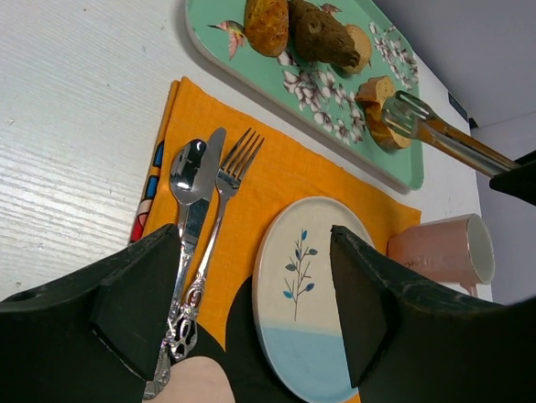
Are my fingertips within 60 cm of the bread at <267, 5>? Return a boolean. true
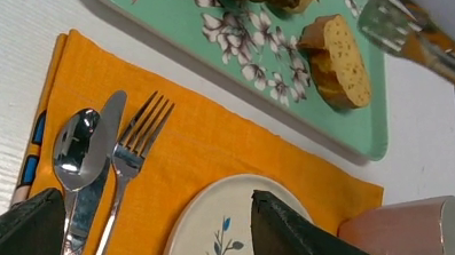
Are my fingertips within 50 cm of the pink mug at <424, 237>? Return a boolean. true
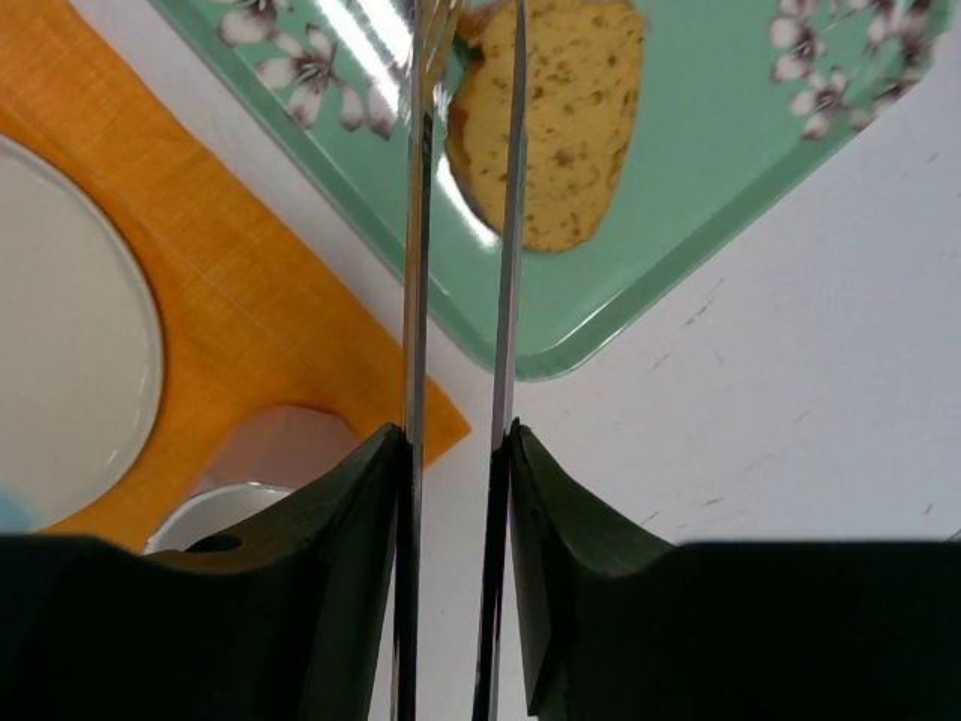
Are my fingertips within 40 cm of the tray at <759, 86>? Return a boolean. true
